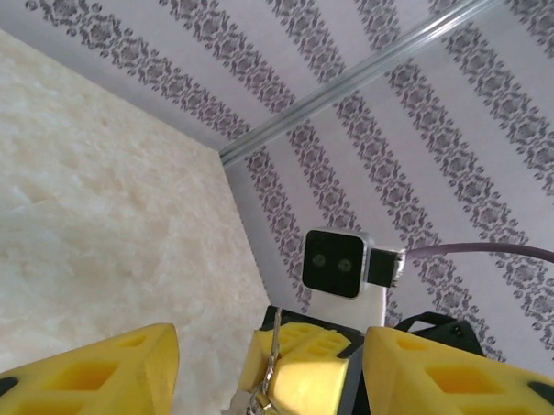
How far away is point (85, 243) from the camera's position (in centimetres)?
43.0

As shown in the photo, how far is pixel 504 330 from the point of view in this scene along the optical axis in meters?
0.663

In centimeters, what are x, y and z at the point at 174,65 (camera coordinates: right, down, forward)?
(-19.0, -26.4, 66.5)

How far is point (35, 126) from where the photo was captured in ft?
1.458

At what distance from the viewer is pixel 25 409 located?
0.057 meters

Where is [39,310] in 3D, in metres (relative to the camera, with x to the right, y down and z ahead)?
(-0.233, 0.101, 0.344)

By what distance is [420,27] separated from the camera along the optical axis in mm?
803

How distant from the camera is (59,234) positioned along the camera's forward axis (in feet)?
1.322

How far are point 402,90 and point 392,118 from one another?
0.226 feet

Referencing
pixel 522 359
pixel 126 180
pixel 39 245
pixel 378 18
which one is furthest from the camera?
pixel 378 18

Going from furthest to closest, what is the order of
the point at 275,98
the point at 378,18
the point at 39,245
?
the point at 275,98
the point at 378,18
the point at 39,245

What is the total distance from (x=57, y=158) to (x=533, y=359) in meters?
0.827

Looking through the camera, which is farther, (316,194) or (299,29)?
(316,194)

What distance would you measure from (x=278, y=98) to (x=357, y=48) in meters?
0.206

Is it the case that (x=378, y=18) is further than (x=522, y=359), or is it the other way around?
(x=378, y=18)

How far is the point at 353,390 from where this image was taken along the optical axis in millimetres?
183

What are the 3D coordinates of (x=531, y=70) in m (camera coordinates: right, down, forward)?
(0.501, -0.271, 0.719)

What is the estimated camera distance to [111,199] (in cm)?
50.5

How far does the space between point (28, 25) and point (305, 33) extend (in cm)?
46.9

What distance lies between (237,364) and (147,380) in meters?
0.557

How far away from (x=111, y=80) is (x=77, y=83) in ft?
0.271

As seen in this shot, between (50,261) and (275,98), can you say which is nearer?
(50,261)

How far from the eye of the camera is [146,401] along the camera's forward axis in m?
0.071
